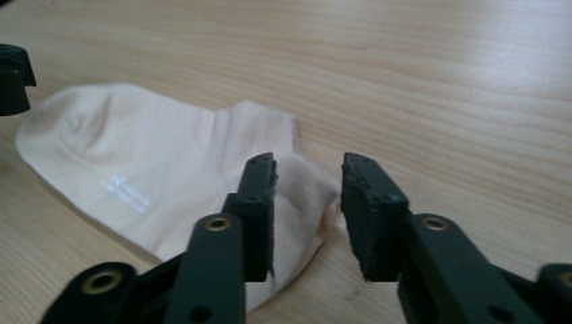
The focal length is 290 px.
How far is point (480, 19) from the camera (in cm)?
19.1
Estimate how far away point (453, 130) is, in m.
0.148
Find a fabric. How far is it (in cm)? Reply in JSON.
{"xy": [142, 155], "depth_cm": 17.4}
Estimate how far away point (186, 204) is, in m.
0.142
